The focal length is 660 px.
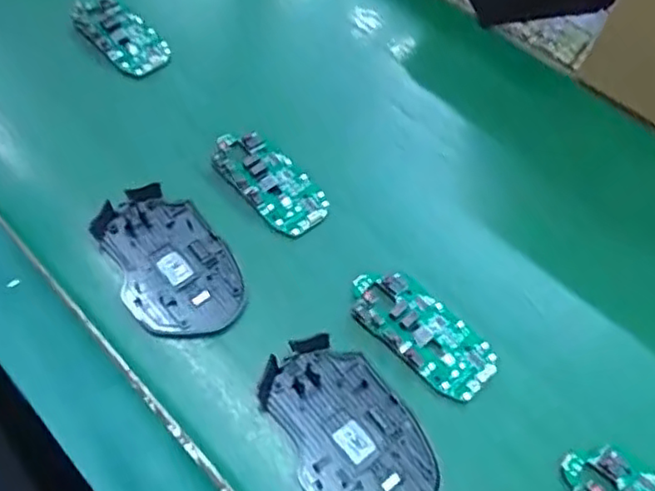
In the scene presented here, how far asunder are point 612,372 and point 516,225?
0.14 meters

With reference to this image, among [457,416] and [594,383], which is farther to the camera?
[594,383]

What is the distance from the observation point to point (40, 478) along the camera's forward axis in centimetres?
62.8

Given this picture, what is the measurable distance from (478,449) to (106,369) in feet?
0.73

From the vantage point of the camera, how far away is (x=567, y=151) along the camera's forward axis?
0.51 meters

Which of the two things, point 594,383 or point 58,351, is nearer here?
point 58,351

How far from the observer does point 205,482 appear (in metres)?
0.37

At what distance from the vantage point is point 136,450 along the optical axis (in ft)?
1.23

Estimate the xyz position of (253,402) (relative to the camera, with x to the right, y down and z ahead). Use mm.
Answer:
(-44, 92, 389)

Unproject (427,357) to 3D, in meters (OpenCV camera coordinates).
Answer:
(0.060, 0.068, 0.408)

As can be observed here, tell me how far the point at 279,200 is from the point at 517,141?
0.19 metres

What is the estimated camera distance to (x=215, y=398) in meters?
0.39

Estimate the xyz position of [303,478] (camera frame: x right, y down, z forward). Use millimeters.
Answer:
(-14, 129, 369)

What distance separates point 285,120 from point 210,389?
516mm

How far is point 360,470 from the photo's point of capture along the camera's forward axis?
37.2cm

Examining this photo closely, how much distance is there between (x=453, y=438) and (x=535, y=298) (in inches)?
7.56

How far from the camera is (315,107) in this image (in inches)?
33.84

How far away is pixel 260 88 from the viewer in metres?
0.78

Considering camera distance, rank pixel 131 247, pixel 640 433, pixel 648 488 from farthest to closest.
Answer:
pixel 640 433, pixel 131 247, pixel 648 488

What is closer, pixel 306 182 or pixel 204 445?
pixel 204 445

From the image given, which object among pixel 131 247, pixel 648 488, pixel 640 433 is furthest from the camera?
pixel 640 433

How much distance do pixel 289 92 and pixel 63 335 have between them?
1.670 ft

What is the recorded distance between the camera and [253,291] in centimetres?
42.7
